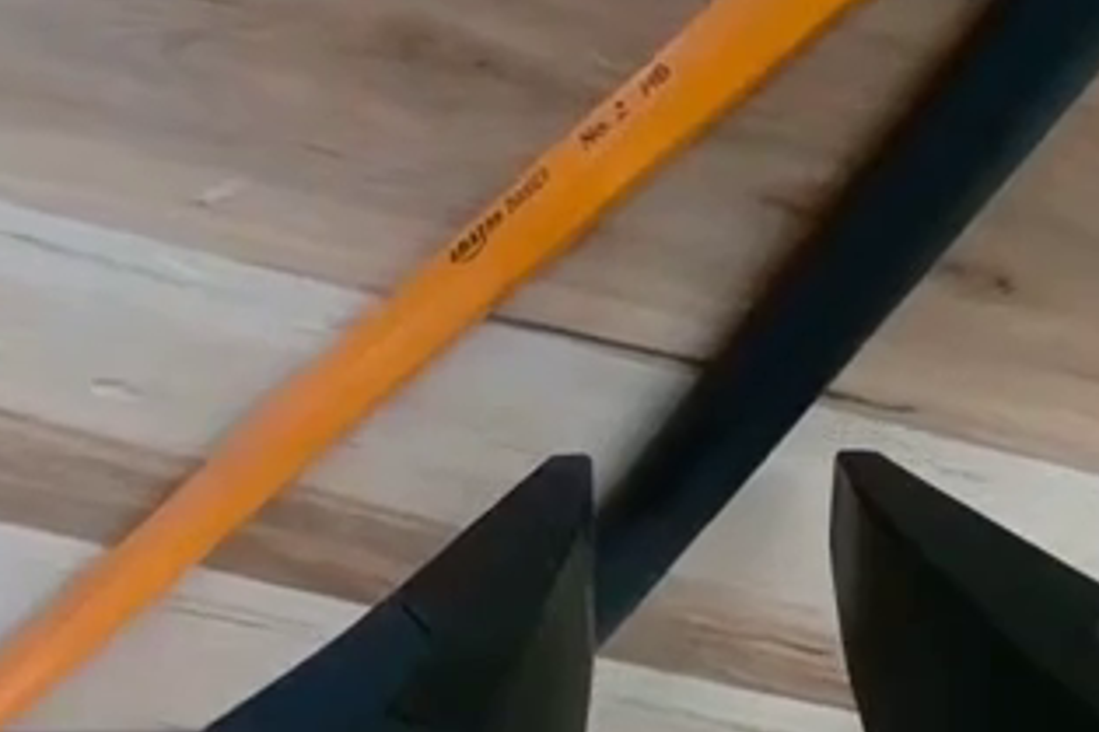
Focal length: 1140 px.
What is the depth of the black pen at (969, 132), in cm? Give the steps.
Real span ≈ 1.0 cm
Endpoints: (923, 93), (1013, 170)
Span in pixels = √((1013 − 923)² + (170 − 93)²) = 118 px
Depth = focal length × real span ÷ span in pixels = 1140 × 1.0 ÷ 118 = 9.7 cm
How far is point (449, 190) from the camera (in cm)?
10.4
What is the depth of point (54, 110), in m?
0.10
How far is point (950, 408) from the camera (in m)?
0.11
